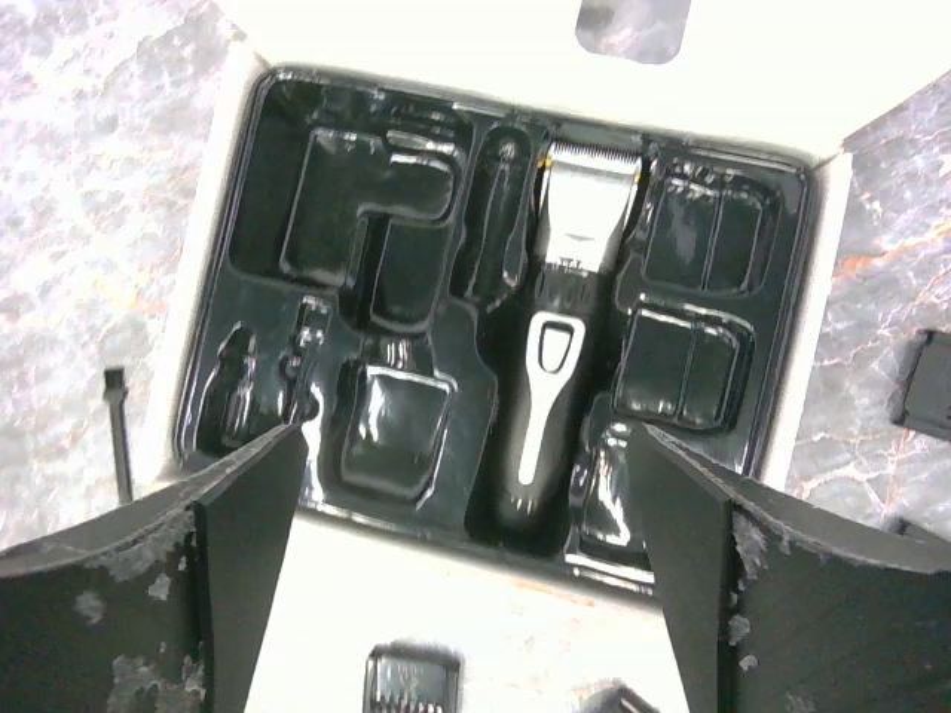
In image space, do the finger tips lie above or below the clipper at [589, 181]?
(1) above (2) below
2
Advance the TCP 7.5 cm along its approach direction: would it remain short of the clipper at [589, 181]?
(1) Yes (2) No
1
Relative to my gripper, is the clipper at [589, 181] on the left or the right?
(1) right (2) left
1
